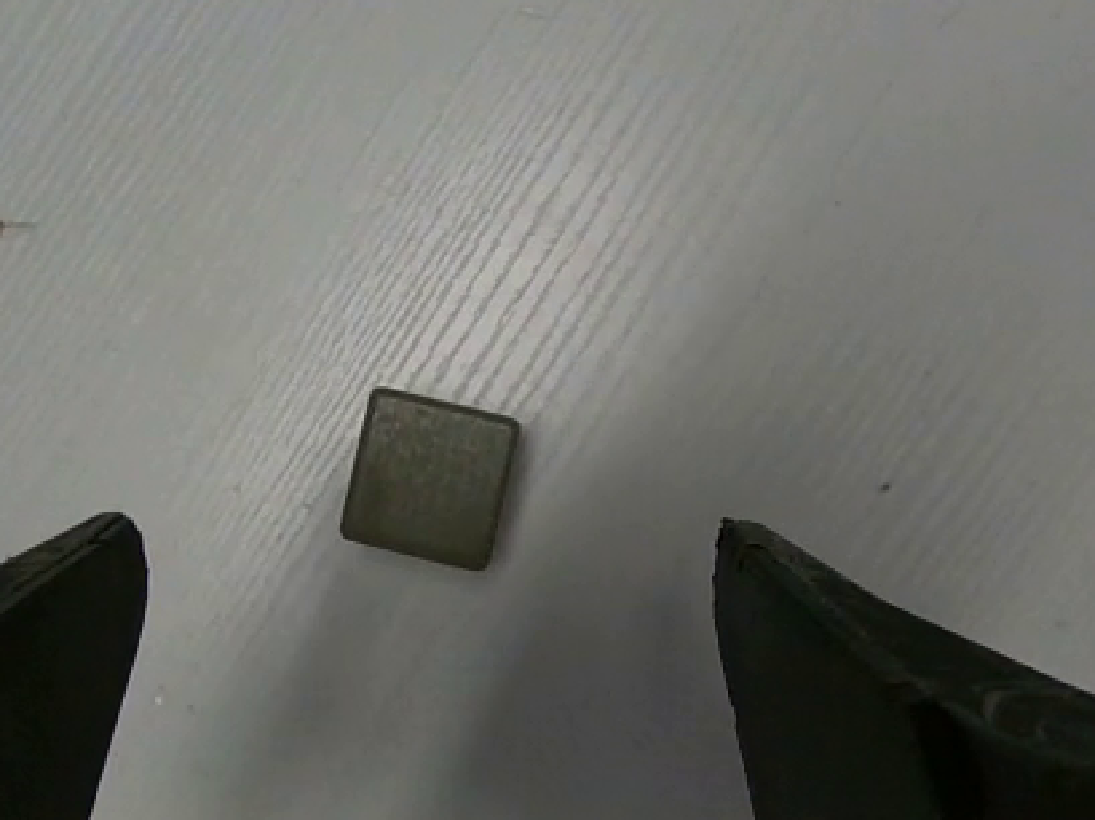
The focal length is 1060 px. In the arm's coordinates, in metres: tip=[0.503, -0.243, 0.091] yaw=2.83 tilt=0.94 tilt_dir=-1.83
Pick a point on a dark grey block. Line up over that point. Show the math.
Dark grey block: at (432, 470)
Going straight down, the gripper lands at: (452, 528)
Offset right in the picture ≈ -0.004 m
Offset up in the picture ≈ 0.011 m
Picture right, in the arm's axes = (cos(yaw), sin(yaw)) = (cos(2.83), sin(2.83)) = (-0.952, 0.307)
Picture up, in the arm's axes = (-sin(yaw), cos(yaw)) = (-0.307, -0.952)
Move = offset right × picture right + offset up × picture up = -0.004 × (-0.952, 0.307) + 0.011 × (-0.307, -0.952) = (0.000, -0.012) m
New position = tip + move = (0.503, -0.243) + (0.000, -0.012) = (0.503, -0.255) m
Length of the move = √(0.000² + (-0.012)²) = 0.012 m
Lined up before moving (within 0.02 m)? 0.012 < 0.02, so yes
